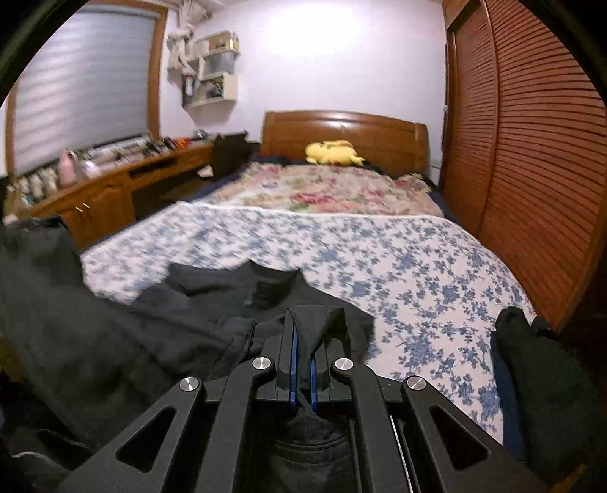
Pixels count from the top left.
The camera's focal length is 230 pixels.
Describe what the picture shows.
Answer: A black gripper reaches toward dark clothing at a bed with floral covers, in a bedroom with wooden furniture.
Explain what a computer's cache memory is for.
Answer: Cache memory keeps frequently used data close to the processor so it can be reached quickly.
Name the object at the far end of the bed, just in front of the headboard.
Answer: It is a yellow plush toy.
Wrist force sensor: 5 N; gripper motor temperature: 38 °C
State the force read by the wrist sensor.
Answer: 5 N
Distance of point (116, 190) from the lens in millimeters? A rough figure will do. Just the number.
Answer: 1049
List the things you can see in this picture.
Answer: A bed with floral covers, a yellow plush toy, dark clothing, a wooden desk, a window with a blind, wall shelves, a wooden wardrobe and a black gripper are in view.
